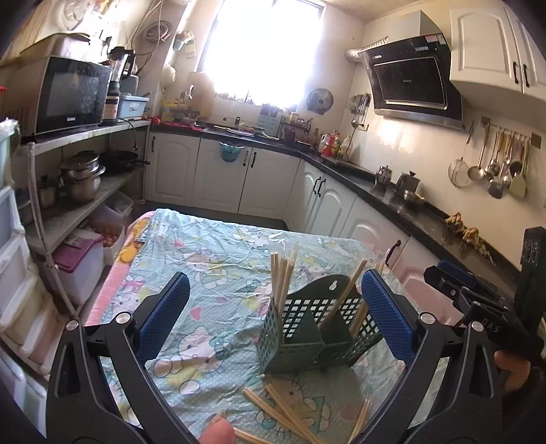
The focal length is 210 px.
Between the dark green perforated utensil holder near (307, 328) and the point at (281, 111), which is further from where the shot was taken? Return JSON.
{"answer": "point at (281, 111)"}
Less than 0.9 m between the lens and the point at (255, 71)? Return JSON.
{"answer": false}
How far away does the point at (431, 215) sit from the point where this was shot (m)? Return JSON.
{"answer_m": 0.897}
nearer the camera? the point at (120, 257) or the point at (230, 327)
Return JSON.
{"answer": "point at (230, 327)"}
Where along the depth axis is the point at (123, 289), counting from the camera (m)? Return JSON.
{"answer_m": 0.307}
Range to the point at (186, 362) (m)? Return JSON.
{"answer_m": 0.238}
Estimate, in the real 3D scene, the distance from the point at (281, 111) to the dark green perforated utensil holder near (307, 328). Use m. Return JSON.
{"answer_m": 2.116}
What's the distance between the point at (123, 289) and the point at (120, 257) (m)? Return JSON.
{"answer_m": 0.106}
